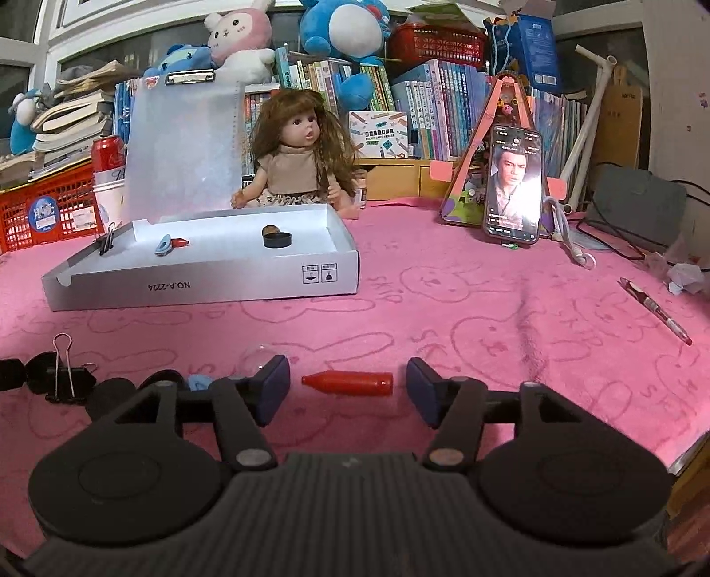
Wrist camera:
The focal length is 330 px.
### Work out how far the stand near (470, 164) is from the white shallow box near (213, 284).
405 millimetres

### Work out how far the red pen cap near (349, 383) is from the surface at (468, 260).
242 millimetres

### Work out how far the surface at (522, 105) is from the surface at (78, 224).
837 millimetres

